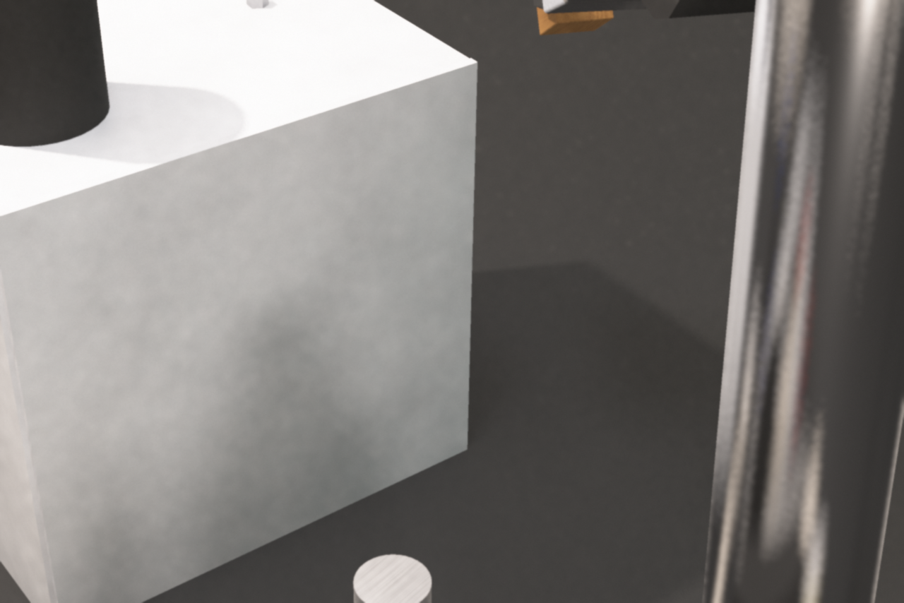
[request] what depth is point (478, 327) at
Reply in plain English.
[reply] 1.296 metres or so.
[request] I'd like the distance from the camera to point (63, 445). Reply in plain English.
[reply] It's 0.940 metres away.
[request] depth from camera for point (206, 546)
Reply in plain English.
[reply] Approximately 1.053 metres.
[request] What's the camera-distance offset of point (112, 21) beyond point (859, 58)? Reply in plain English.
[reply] 0.450 metres.
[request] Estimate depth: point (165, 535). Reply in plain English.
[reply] 1.026 metres or so.
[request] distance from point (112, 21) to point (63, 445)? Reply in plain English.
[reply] roughly 0.281 metres
